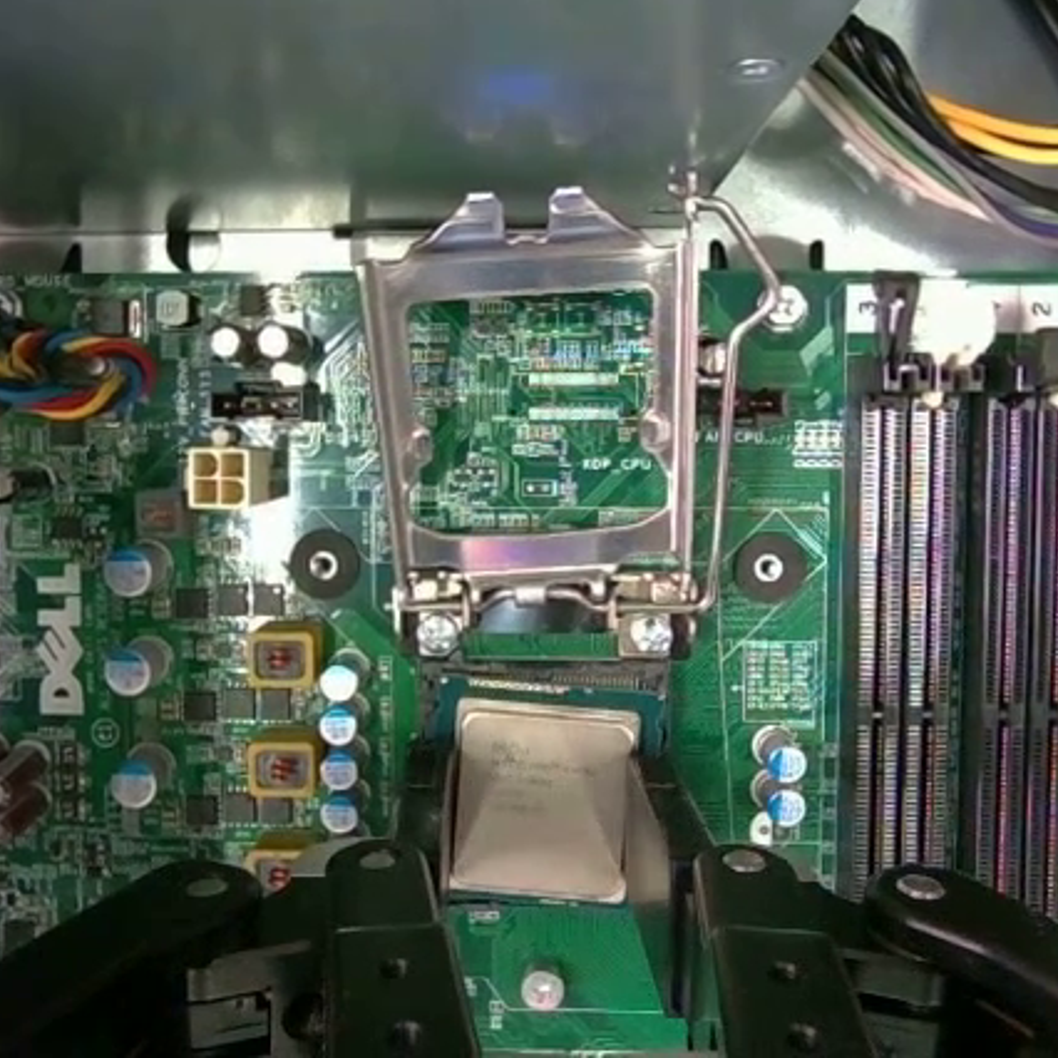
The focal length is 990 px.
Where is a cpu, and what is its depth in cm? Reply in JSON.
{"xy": [547, 798], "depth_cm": 16.0}
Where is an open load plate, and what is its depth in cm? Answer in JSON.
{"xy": [388, 425], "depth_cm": 14.7}
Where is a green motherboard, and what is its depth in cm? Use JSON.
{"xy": [808, 689], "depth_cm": 16.6}
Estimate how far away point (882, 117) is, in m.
0.147
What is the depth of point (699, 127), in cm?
11.4
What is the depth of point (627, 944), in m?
0.169
